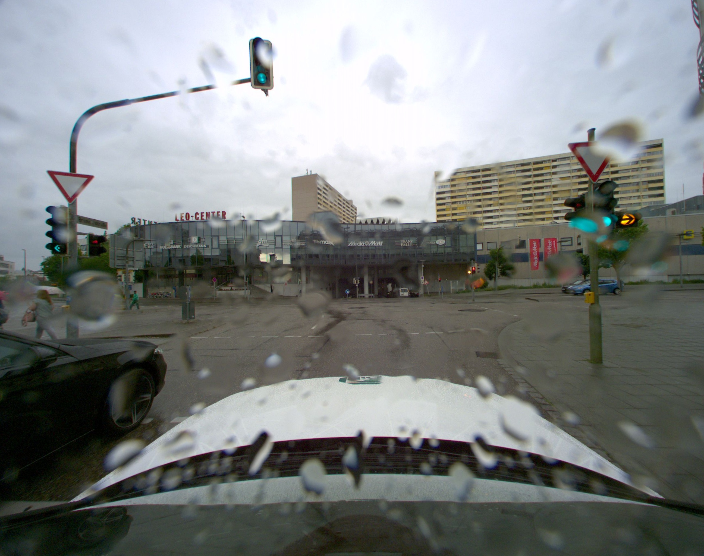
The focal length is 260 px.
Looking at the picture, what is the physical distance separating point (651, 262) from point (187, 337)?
209 ft

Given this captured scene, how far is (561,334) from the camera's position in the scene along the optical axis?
22.7 feet

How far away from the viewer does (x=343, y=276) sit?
194ft

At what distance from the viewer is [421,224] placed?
45.9 meters

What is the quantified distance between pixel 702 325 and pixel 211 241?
4665 centimetres

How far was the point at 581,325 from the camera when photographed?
820 cm

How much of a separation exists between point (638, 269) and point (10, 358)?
210 feet

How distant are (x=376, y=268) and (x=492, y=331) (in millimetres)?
48312

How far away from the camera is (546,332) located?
7.34 meters

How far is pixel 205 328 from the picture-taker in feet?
30.5

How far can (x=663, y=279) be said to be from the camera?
42.3 metres

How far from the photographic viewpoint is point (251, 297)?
40.8 m

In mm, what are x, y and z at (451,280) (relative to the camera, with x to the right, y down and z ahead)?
(17147, 671, 47874)

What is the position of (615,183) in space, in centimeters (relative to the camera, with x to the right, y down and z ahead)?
(453, -161, 461)

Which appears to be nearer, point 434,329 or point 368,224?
point 434,329

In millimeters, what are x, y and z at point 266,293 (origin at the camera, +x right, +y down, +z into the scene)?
(-15394, 2897, 44638)

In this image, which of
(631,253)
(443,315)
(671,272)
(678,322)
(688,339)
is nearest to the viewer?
(688,339)

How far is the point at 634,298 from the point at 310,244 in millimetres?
39745

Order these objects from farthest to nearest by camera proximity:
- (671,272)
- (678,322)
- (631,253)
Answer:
(671,272) > (631,253) > (678,322)

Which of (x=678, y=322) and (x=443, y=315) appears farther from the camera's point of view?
(x=443, y=315)

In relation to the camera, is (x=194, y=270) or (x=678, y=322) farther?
(x=194, y=270)

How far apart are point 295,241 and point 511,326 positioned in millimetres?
37368

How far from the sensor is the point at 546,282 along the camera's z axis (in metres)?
39.8
